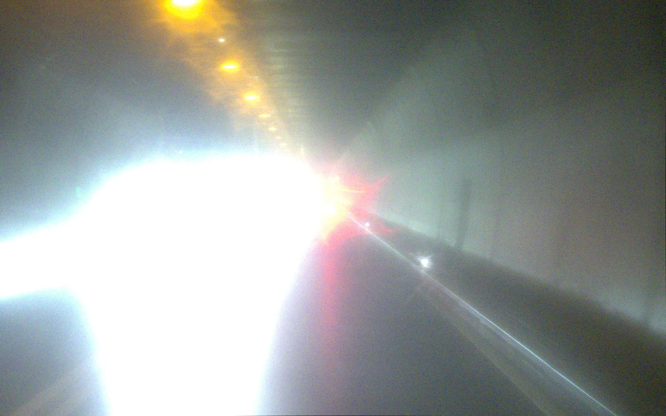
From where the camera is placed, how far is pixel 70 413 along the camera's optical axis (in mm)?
8094

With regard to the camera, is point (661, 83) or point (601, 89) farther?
point (601, 89)

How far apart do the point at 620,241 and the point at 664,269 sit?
75.2 inches

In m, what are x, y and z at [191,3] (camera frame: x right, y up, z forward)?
(-2.51, 3.58, 21.36)

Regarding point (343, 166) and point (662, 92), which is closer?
point (662, 92)

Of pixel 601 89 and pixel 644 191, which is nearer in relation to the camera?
pixel 644 191

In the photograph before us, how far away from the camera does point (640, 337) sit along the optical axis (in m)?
10.9

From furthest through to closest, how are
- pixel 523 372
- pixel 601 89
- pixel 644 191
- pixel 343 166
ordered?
pixel 343 166
pixel 601 89
pixel 644 191
pixel 523 372

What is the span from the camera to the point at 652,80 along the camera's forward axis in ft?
39.3

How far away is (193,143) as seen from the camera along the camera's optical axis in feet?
236

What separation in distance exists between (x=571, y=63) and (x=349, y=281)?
13745 mm

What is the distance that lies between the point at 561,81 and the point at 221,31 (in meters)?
12.0

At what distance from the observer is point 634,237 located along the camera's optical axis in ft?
41.7

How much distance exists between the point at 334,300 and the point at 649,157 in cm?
1680

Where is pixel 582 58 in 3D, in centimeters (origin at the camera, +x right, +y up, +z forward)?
(317, 182, 1498)

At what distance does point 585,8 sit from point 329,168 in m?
14.8

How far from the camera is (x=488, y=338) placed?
12145 millimetres

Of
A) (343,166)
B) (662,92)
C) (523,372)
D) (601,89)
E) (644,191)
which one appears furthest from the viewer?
(343,166)

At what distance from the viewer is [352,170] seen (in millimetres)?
28642

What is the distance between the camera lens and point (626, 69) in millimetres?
12768

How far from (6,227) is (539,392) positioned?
20554mm

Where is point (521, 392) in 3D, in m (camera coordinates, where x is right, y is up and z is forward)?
(1.48, -1.45, 9.19)

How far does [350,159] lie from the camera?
28.7 meters
